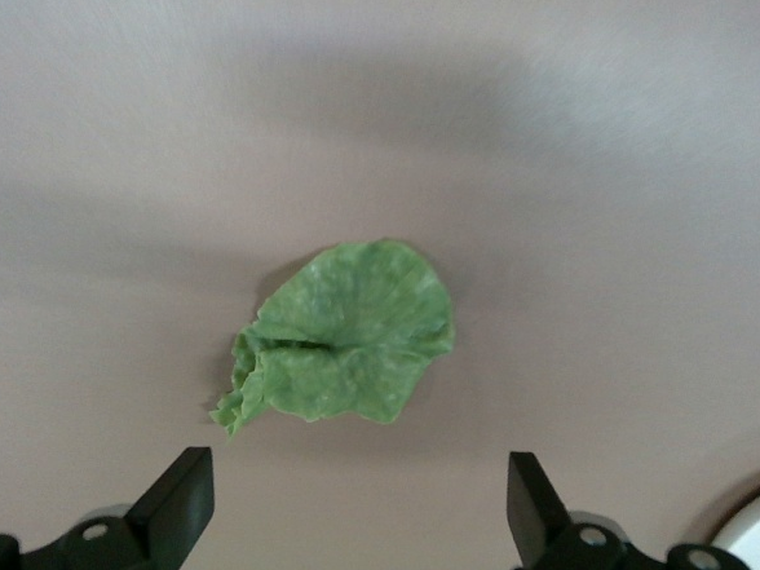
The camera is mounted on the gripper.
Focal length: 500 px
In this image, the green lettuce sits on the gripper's left.
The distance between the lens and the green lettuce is 28.4 cm.
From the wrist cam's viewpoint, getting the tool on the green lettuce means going up.
